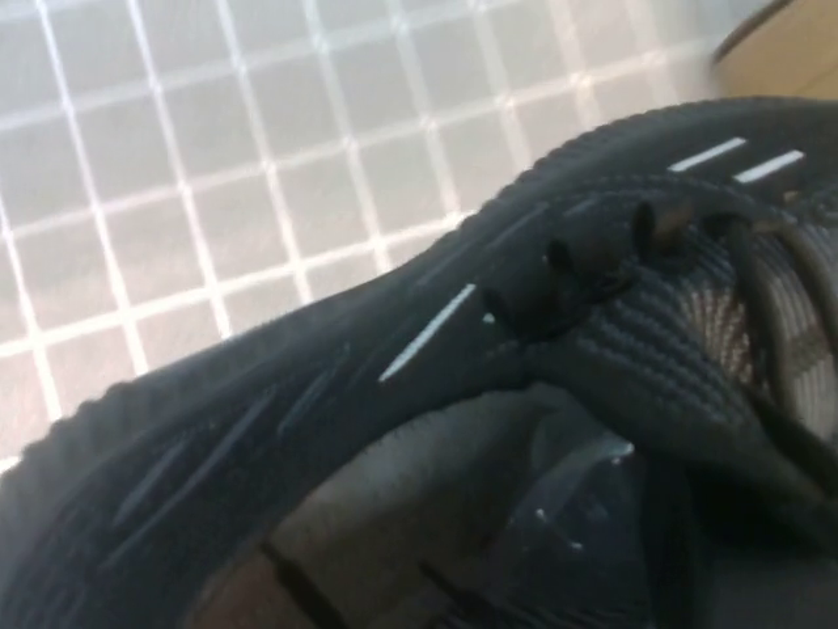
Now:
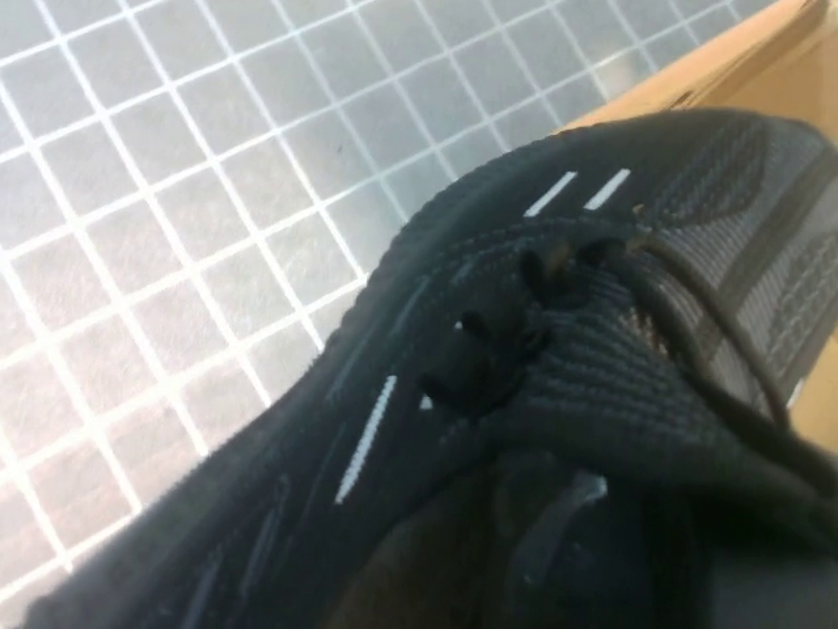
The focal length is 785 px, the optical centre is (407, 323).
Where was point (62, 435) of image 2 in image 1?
[313, 154]
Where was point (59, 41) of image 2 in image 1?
out of view
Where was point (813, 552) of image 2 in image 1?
on the gripper
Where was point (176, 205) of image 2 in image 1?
out of view
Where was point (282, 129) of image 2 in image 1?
out of view
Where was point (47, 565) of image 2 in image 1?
[278, 276]
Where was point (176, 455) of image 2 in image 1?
[418, 204]
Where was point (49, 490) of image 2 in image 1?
[292, 205]
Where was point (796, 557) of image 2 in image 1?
on the gripper
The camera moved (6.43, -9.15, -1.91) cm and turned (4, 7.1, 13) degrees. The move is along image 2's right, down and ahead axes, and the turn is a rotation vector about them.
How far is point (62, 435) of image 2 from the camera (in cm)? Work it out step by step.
In image 1: (313, 154)
Lens distortion: small
With the camera's turn undone = (313, 154) rotated by (-4, -7.1, -13) degrees = (184, 243)
Shift in y = 243 − 435 = -192 px
Pixels from centre = 243 − 323 = -80 px
Depth = (focal length × move down − pixels from centre × move ahead) / shift = (785 × (-9.15) − (-80) × (-1.91)) / (-192) = (-7182.75 − 152.8) / (-192) = -7335.55 / (-192) = 38.2 cm
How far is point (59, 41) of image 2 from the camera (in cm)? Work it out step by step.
In image 1: out of view, so can't triangulate
Depth ≈ 43.2 cm
